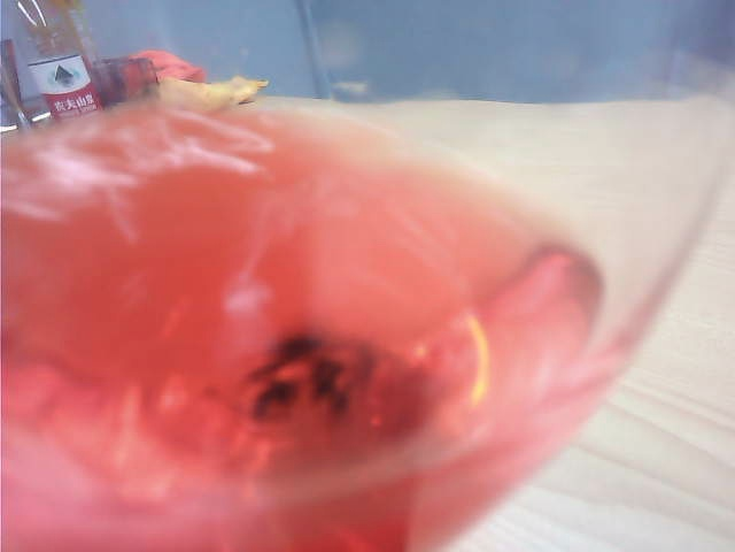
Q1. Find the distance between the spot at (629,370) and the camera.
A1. 0.213 m

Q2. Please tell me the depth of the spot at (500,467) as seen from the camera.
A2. 0.177 m

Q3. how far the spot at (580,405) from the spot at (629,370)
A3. 0.034 m

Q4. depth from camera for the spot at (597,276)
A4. 0.266 m

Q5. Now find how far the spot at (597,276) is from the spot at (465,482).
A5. 0.142 m

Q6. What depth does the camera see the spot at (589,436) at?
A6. 0.188 m

